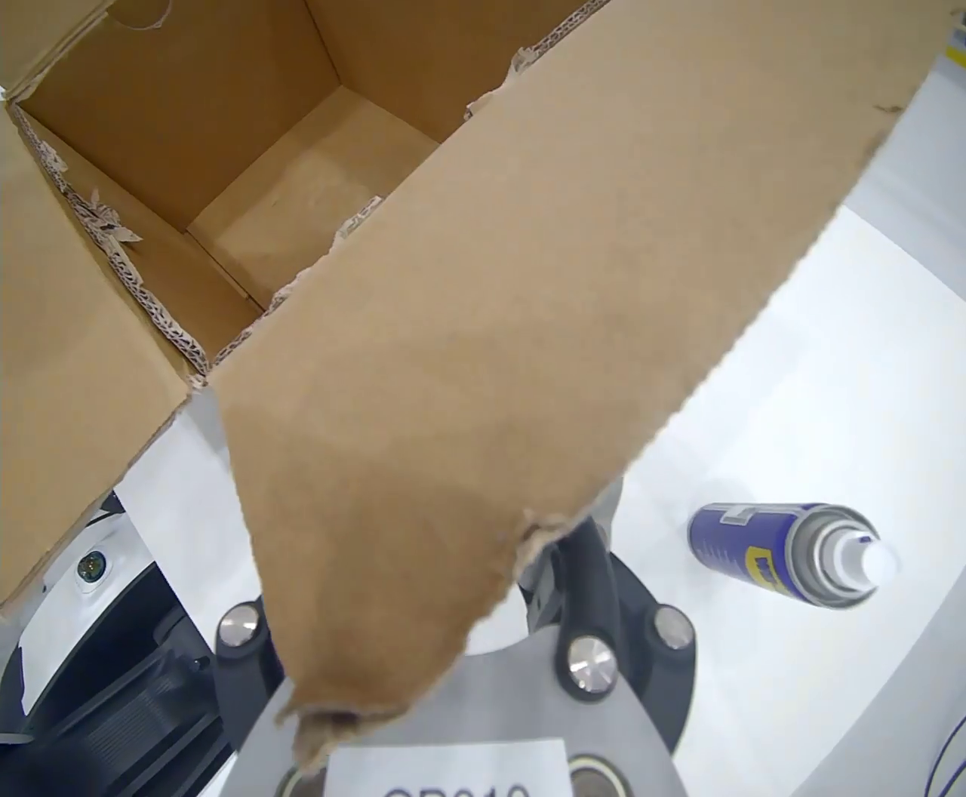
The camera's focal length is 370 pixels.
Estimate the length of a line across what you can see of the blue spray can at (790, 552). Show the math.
Actual span ≈ 4.1 cm
Edge pixels: (781, 594), (802, 503)
Span in the image = √((802 - 781)² + (594 - 503)²) = 93 px
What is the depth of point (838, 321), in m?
0.249
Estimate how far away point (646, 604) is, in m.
0.072
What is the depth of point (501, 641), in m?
0.235
